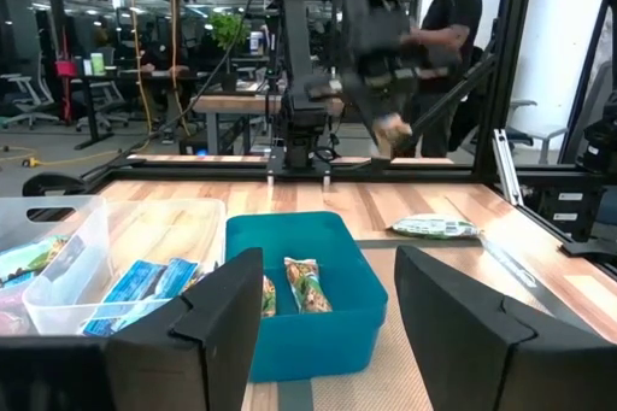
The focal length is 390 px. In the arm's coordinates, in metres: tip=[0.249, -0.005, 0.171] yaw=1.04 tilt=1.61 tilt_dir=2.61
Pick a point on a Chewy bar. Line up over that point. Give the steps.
Chewy bar: pixel (303, 277)
Where the gripper would land: below the picture
Gap right in the picture ≈ -0.002 m
Gap up in the picture ≈ 0.257 m
Picture right, in the arm's axes = (cos(yaw), sin(yaw)) = (cos(1.04), sin(1.04)) = (0.506, 0.862)
Picture up, in the arm's axes = (-sin(yaw), cos(yaw)) = (-0.862, 0.506)
Move = gap right × picture right + gap up × picture up = -0.002 × (0.506, 0.862) + 0.257 × (-0.862, 0.506) = (-0.223, 0.128) m
New position = tip + move = (0.249, -0.005) + (-0.223, 0.128) = (0.026, 0.123) m
Distance to move = √((-0.223)² + 0.128²) = 0.257 m
Lined up before moving (within 0.02 m)? 0.257 ≥ 0.02, so no
